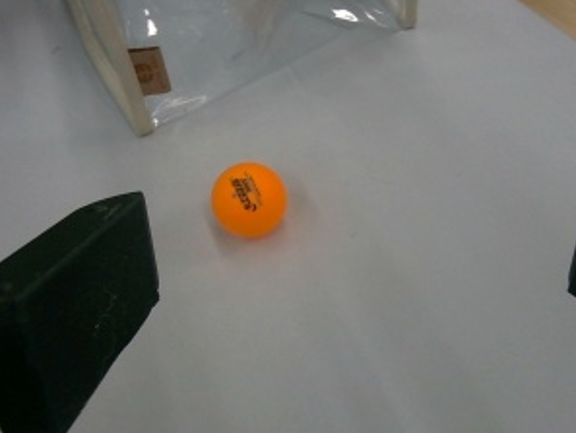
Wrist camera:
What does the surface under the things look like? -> It is a plain, smooth, light grey or white surface.
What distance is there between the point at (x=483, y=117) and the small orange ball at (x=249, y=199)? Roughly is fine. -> 176 mm
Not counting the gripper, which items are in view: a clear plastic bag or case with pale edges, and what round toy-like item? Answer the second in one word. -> Ball
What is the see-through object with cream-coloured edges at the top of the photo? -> It looks like a clear plastic bag or case with cream-coloured trim.
